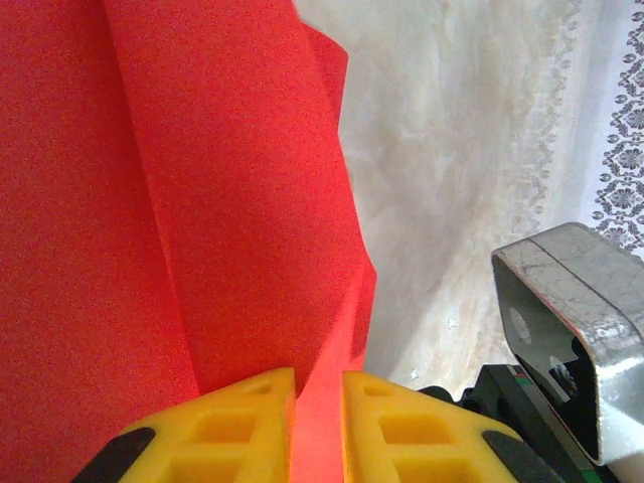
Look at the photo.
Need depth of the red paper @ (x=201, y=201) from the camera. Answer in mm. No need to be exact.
70
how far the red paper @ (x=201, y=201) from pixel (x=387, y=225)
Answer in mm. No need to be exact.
98
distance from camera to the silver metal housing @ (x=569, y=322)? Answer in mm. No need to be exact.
81
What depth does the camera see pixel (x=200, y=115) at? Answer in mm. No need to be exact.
67
